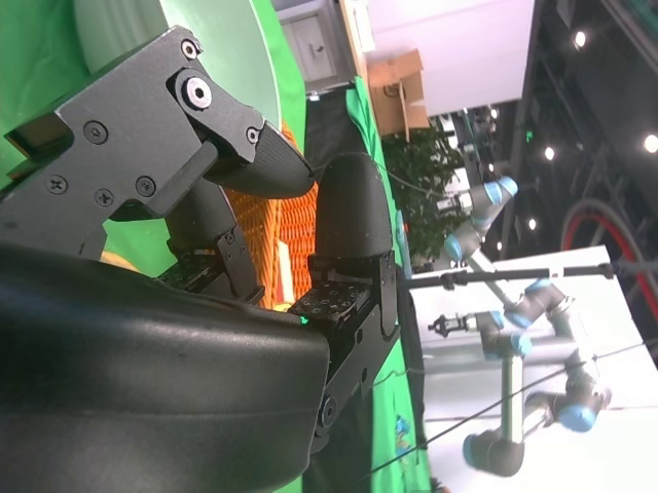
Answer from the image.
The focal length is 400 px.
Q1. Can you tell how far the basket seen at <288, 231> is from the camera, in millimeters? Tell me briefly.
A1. The estimated depth of the basket seen at <288, 231> from the camera is 548 millimeters.

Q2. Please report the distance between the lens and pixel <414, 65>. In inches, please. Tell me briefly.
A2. The camera is separated from pixel <414, 65> by 99.9 inches.

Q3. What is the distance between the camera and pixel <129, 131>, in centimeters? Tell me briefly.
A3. Measured from the camera, pixel <129, 131> is 9.4 centimeters away.

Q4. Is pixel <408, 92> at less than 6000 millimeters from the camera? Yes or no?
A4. yes

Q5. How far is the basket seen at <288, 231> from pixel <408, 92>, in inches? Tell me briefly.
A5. The vector from the basket seen at <288, 231> to pixel <408, 92> has a length of 96.3 inches.

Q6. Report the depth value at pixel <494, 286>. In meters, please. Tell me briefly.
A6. Along the camera's viewing axis, pixel <494, 286> is 1.776 meters out.

